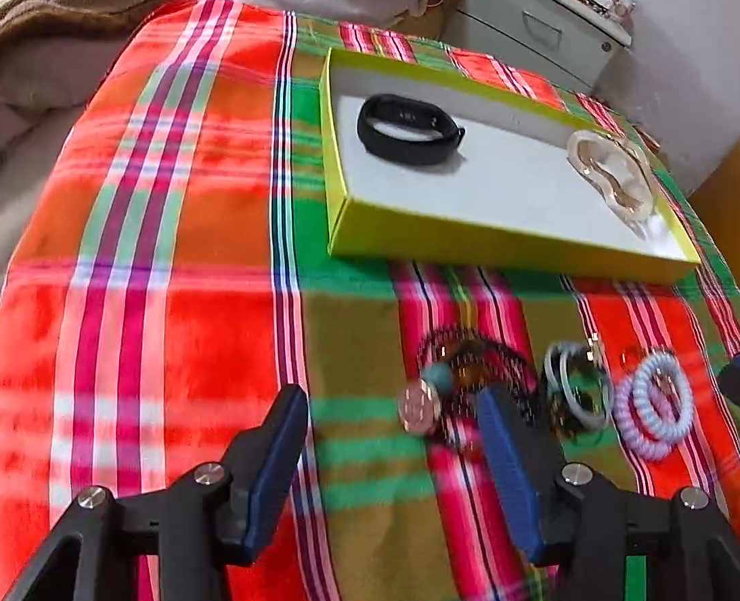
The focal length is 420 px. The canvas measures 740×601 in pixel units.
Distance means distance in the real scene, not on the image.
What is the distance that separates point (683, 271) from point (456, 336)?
0.208 metres

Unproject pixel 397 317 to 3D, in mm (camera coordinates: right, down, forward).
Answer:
(11, 7, 172)

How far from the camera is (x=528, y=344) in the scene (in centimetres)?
18.9

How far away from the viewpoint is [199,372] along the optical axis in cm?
13.5

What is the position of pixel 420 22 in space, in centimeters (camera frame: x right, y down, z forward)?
(10.5, -61.1, 76.5)

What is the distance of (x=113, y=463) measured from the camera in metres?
0.108

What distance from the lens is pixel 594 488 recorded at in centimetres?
7.0

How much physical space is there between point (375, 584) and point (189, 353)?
101mm

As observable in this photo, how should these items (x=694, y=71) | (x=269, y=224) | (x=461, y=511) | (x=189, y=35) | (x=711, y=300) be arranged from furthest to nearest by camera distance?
1. (x=694, y=71)
2. (x=711, y=300)
3. (x=189, y=35)
4. (x=269, y=224)
5. (x=461, y=511)

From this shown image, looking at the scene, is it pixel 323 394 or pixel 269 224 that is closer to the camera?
pixel 323 394

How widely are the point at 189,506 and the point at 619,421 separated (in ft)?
0.633

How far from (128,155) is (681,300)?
0.380 m

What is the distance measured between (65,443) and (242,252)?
10.3 centimetres

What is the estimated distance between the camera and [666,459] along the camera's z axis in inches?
6.83

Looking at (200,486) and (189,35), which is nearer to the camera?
(200,486)

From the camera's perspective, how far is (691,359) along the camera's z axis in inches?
9.08

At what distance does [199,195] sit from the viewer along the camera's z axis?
6.89 inches

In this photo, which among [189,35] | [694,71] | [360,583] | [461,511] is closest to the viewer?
[360,583]

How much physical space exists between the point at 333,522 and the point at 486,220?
0.570 ft

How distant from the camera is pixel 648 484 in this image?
161mm

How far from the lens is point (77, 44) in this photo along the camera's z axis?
25.7 cm

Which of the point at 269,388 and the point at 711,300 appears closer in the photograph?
the point at 269,388

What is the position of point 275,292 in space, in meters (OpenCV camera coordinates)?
(-0.037, -0.003, 0.160)
